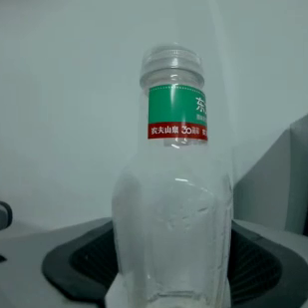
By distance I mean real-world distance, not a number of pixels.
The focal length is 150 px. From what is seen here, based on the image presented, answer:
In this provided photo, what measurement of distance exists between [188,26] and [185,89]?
0.580 meters

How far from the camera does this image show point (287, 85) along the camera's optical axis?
1.048ft

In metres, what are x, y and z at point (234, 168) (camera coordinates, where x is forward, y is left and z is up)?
(0.446, -0.263, -0.047)

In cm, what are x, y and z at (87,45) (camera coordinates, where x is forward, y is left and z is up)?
(27.6, 15.0, 23.3)

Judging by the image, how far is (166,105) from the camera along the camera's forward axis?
2.98 inches

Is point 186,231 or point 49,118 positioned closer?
point 186,231

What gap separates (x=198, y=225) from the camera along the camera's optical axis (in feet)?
0.196

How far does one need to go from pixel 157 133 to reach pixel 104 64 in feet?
1.053

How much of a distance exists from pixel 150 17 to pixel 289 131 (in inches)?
22.19

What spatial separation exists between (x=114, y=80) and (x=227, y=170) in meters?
0.412

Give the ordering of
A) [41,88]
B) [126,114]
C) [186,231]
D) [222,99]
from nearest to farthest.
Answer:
[186,231] < [41,88] < [126,114] < [222,99]

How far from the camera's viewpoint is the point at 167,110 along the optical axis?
0.075 metres

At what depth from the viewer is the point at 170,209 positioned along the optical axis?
6.2 cm

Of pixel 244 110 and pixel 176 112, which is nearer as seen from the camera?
pixel 176 112

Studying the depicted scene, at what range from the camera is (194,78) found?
0.080 metres

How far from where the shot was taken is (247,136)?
0.439 m

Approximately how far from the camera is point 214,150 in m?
0.461
